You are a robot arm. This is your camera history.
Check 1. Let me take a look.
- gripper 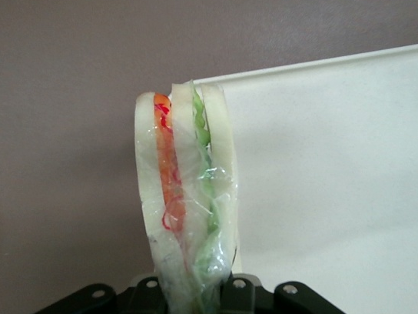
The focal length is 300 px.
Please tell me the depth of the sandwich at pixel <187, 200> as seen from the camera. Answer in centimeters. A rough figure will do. 12 centimeters
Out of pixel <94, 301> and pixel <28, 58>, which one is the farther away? pixel <28, 58>
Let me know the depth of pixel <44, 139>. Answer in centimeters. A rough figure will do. 28 centimeters
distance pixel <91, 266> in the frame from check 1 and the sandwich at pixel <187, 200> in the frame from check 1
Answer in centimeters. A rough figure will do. 24 centimeters
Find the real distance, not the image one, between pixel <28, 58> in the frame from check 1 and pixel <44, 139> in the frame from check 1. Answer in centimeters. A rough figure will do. 7 centimeters
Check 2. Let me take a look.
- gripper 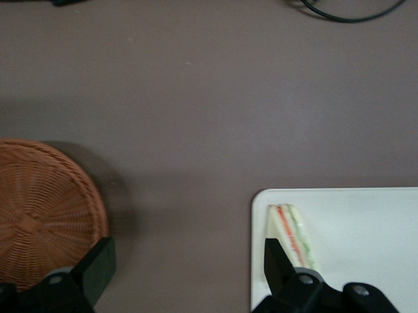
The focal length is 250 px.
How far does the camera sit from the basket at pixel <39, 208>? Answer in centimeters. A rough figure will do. 43 centimeters
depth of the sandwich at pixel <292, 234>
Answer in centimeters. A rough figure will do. 46 centimeters
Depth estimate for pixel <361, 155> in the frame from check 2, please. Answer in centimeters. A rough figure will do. 46 centimeters
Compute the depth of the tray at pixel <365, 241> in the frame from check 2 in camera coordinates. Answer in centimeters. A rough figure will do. 47 centimeters
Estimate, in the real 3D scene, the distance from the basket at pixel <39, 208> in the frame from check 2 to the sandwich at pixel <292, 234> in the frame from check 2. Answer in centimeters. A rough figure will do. 45 centimeters
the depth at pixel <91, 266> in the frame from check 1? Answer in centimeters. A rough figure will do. 31 centimeters
